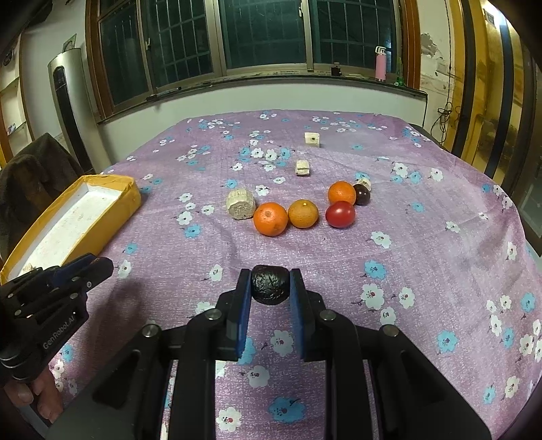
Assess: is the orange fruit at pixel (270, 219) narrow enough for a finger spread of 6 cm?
yep

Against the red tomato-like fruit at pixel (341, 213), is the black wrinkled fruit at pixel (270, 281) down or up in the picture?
down

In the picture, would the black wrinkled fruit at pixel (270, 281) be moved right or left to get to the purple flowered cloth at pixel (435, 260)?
right

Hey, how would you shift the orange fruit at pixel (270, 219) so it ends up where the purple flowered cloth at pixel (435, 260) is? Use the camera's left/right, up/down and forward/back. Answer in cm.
17.0 cm right, then 4.2 cm down, then 3.7 cm back

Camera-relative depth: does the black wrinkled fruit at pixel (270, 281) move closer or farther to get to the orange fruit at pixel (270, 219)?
farther

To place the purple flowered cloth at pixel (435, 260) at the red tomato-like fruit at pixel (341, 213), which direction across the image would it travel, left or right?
left

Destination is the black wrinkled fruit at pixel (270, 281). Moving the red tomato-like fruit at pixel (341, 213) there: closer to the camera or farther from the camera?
closer

